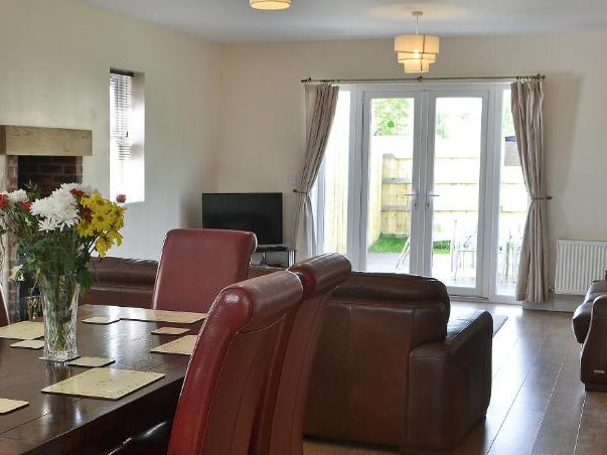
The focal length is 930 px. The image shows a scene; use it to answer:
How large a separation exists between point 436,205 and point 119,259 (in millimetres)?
5239

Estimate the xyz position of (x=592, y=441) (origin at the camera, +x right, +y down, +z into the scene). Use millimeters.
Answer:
(1460, 1086, 4865)

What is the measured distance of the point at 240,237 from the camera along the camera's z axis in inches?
156

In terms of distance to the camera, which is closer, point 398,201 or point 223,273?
point 223,273

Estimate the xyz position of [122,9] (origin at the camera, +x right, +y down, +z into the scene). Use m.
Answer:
(-1.49, -1.79, 7.59)

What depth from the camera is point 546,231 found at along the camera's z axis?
9.11 m

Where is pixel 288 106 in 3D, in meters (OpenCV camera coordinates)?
(-0.16, -1.29, 9.91)

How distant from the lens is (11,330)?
3269 mm

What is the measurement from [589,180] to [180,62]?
4.06 metres

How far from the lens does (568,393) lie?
5.87m

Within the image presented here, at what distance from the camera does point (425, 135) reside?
953 centimetres

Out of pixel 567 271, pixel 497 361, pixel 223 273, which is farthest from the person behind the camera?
pixel 567 271

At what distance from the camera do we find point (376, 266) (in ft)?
32.2

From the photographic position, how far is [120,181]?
8224 mm

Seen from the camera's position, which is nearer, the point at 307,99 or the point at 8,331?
the point at 8,331

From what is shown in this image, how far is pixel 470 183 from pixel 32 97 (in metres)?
4.59

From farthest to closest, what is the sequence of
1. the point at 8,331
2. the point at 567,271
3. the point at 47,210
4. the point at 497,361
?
the point at 567,271 > the point at 497,361 > the point at 8,331 > the point at 47,210

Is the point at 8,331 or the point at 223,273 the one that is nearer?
the point at 8,331

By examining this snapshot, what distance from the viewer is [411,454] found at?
449cm

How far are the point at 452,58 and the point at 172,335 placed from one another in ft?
22.2

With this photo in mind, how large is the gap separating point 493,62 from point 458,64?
337 mm

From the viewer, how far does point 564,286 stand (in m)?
9.09

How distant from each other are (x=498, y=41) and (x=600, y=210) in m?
1.89
